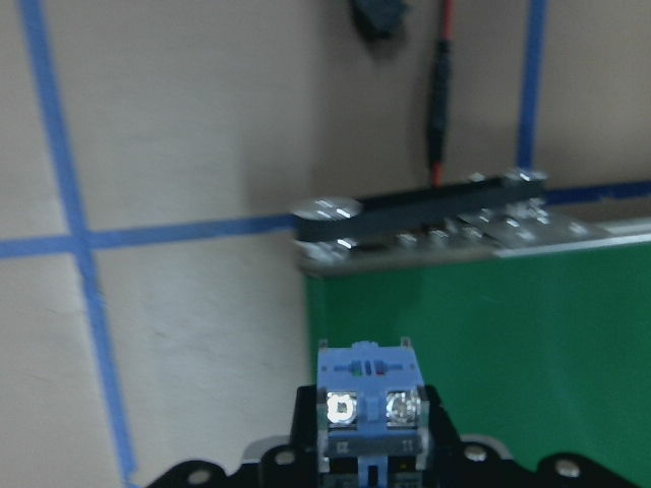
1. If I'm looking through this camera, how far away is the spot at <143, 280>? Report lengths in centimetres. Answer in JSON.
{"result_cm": 25.3}
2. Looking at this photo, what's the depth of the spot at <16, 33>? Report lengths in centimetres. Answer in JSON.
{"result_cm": 21.0}
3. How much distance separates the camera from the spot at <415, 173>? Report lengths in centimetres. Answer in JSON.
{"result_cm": 25.5}
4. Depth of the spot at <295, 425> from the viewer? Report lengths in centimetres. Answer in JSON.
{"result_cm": 12.2}
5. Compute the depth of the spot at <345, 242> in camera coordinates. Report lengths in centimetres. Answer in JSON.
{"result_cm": 18.7}
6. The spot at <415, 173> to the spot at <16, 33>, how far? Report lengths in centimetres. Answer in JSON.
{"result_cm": 20.0}
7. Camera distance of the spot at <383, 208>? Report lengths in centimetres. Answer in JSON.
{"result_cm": 19.2}
